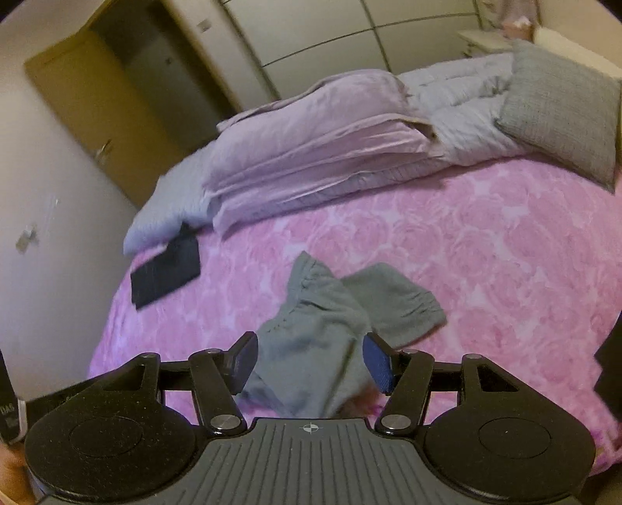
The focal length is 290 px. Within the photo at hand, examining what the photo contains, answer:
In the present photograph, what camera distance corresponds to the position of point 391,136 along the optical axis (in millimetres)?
712

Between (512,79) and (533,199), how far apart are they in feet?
1.345

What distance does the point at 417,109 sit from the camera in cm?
87.3

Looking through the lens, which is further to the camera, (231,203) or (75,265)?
(75,265)

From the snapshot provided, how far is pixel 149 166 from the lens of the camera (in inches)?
84.50

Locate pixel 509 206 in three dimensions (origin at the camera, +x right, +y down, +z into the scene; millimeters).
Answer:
(582, -157, 652)

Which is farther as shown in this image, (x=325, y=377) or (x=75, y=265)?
(x=75, y=265)

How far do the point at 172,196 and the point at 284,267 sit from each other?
2.418ft

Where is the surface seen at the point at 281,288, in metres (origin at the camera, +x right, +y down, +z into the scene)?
(-0.066, 0.078, 0.819)

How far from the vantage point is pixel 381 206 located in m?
0.851

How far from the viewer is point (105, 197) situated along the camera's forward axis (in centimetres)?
181.1

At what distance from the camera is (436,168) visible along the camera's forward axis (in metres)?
0.767

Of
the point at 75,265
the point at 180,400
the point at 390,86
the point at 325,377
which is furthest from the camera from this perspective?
the point at 75,265

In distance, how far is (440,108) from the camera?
0.852 meters

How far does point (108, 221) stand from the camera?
1.835 metres

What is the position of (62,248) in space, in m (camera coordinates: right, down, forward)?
(-1.658, -0.090, 1.445)

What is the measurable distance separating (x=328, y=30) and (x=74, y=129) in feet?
6.539

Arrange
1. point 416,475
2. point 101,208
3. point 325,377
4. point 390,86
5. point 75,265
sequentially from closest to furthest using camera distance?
1. point 416,475
2. point 325,377
3. point 390,86
4. point 75,265
5. point 101,208

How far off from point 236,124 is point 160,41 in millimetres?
2526

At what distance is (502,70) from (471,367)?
52.84 inches

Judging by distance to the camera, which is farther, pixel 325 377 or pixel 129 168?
pixel 129 168

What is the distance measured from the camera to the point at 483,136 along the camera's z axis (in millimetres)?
696

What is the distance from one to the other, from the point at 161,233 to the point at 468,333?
1.196m
